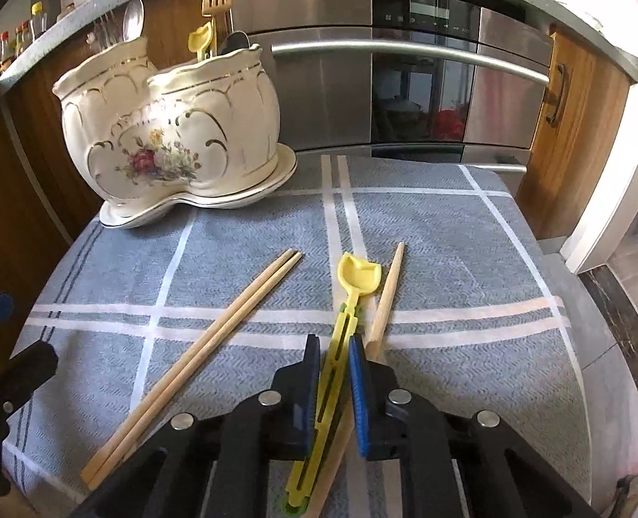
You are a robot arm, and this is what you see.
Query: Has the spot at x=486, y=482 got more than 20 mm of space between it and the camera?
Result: Yes
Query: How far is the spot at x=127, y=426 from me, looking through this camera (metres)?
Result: 0.104 m
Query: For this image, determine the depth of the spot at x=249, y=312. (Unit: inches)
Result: 6.0 in
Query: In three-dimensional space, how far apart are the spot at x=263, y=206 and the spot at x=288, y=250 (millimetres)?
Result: 57 mm
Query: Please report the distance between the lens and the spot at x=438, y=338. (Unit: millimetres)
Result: 131 mm
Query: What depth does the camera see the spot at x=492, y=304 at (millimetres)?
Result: 141 mm
